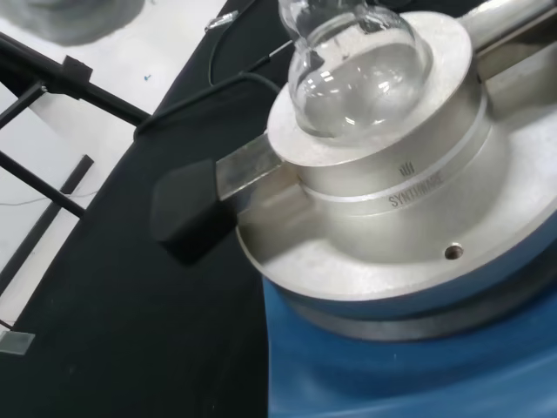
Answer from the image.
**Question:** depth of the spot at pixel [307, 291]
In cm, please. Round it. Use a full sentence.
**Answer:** Seen from the camera, the spot at pixel [307, 291] lies at a depth of 18 cm.

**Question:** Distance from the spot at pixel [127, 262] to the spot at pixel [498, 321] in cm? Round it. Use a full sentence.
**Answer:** The spot at pixel [498, 321] and the spot at pixel [127, 262] sit about 31 cm from each other.

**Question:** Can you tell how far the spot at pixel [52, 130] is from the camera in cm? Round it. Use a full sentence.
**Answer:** The camera is separated from the spot at pixel [52, 130] by 244 cm.

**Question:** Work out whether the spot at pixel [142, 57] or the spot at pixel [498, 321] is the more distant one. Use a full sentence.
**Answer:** As for the spot at pixel [142, 57] and the spot at pixel [498, 321], the farther away is the spot at pixel [142, 57].

